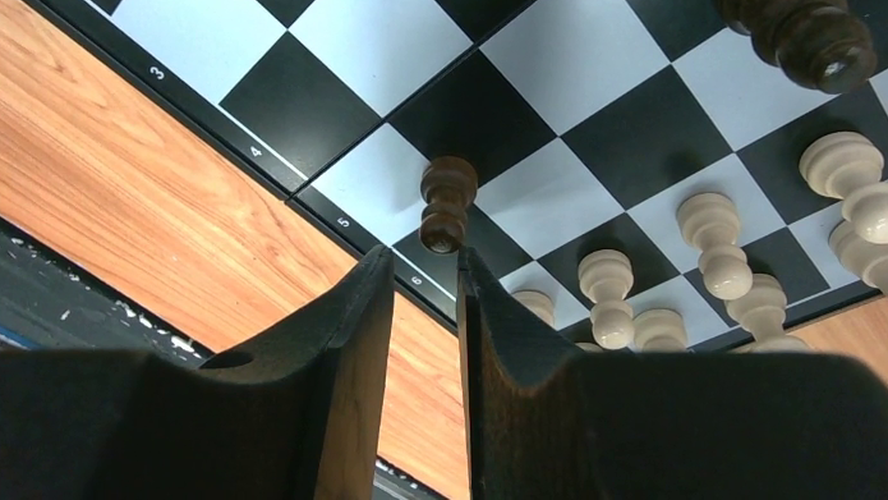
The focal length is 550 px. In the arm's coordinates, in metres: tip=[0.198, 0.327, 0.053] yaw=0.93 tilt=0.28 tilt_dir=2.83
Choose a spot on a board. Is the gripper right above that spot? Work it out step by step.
Board: pixel (369, 30)
Where the gripper would land: (431, 221)
Gap right in the picture ≈ -0.013 m
Gap up in the picture ≈ 0.059 m
Picture right, in the arm's axes = (cos(yaw), sin(yaw)) = (cos(0.93), sin(0.93)) = (0.598, 0.802)
Picture up, in the arm's axes = (-sin(yaw), cos(yaw)) = (-0.802, 0.598)
Move = gap right × picture right + gap up × picture up = -0.013 × (0.598, 0.802) + 0.059 × (-0.802, 0.598) = (-0.055, 0.025) m
Goal = tip + move = (0.198, 0.327) + (-0.055, 0.025) = (0.143, 0.352) m
Length of the move = √((-0.055)² + 0.025²) = 0.060 m
Lined up (within 0.02 m)? 0.060 ≥ 0.02, so no
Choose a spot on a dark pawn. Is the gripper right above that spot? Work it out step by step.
Dark pawn: pixel (783, 8)
Where the gripper would land: (431, 221)
Gap right in the picture ≈ 0.065 m
Gap up in the picture ≈ 0.073 m
Picture right, in the arm's axes = (cos(yaw), sin(yaw)) = (cos(0.93), sin(0.93)) = (0.598, 0.802)
Picture up, in the arm's axes = (-sin(yaw), cos(yaw)) = (-0.802, 0.598)
Move = gap right × picture right + gap up × picture up = 0.065 × (0.598, 0.802) + 0.073 × (-0.802, 0.598) = (-0.020, 0.096) m
Goal = tip + move = (0.198, 0.327) + (-0.020, 0.096) = (0.178, 0.423) m
Length of the move = √((-0.020)² + 0.096²) = 0.098 m
Lined up (within 0.02 m)? 0.098 ≥ 0.02, so no
